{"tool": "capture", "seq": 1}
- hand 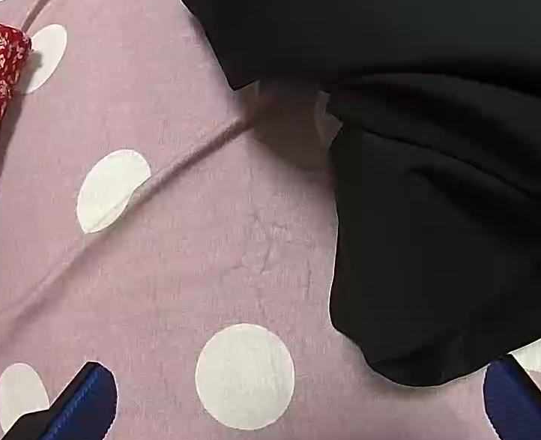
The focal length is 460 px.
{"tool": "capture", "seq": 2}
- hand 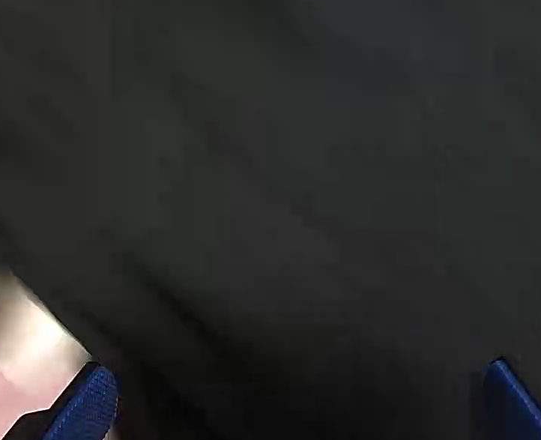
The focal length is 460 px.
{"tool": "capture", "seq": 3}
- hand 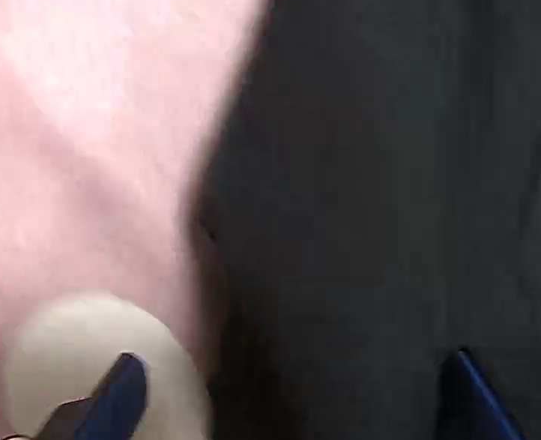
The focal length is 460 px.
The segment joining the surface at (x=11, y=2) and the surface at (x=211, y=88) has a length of 0.093 metres.
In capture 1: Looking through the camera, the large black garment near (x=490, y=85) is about 0.130 metres away.
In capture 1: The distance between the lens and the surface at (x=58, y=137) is 0.367 metres.
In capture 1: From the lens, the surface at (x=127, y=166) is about 0.343 metres away.
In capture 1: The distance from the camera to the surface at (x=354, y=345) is 0.283 metres.
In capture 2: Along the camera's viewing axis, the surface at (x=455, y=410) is 0.147 metres out.
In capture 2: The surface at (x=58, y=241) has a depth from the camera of 0.147 metres.
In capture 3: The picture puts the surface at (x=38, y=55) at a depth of 0.148 metres.
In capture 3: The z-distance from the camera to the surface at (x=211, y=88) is 0.163 metres.
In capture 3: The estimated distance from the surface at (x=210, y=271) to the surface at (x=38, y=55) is 0.103 metres.
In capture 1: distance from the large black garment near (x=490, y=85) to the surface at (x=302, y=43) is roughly 0.080 metres
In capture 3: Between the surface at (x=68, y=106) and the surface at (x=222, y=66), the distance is 0.058 metres.
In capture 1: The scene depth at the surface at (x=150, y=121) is 0.347 metres.
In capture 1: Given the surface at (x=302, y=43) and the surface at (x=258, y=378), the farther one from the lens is the surface at (x=258, y=378).
